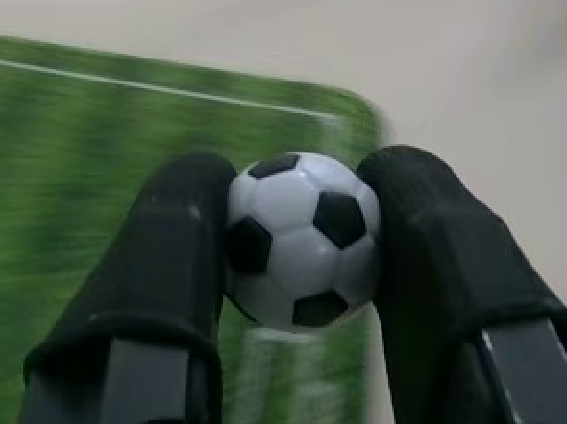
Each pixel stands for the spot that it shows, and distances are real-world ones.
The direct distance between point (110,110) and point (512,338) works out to 0.179m.
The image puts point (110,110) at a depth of 0.225m.
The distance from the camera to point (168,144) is 0.215m.
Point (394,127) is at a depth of 0.226m.
